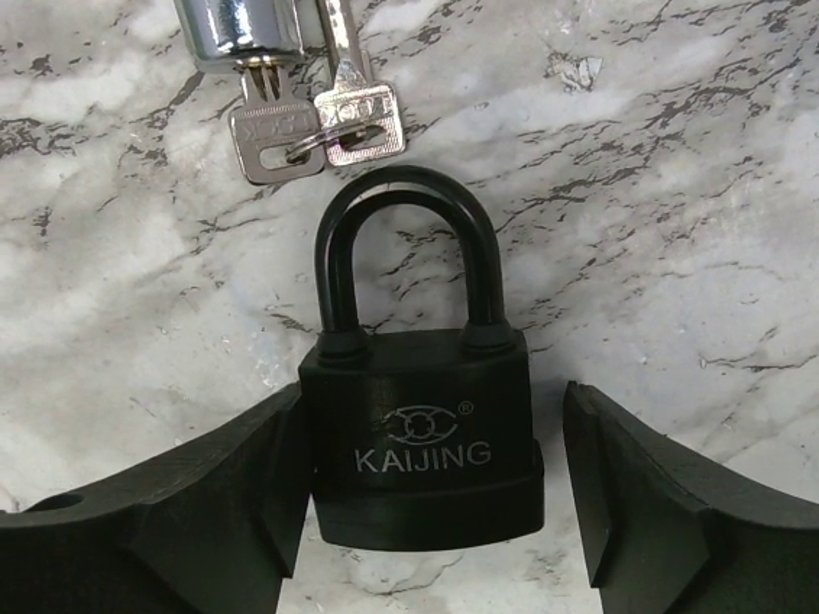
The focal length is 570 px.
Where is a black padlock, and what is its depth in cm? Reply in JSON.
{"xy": [429, 459], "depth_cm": 12.8}
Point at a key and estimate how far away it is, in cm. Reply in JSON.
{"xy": [358, 109], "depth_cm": 12.4}
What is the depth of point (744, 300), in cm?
14.1
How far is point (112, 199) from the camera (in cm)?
13.5
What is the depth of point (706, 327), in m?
0.144
